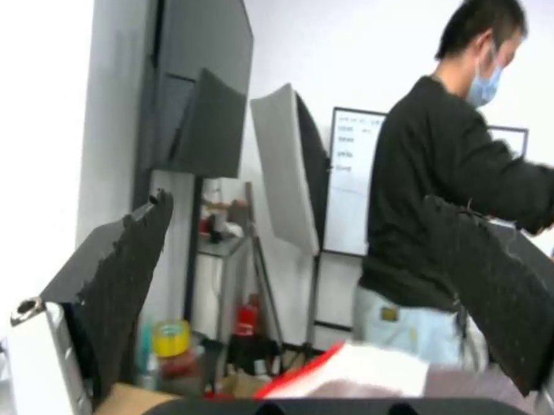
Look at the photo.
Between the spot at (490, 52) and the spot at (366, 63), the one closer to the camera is the spot at (490, 52).
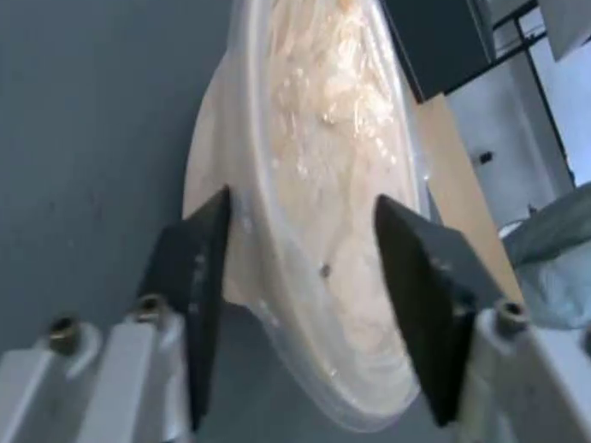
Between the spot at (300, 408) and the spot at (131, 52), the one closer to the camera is the spot at (131, 52).
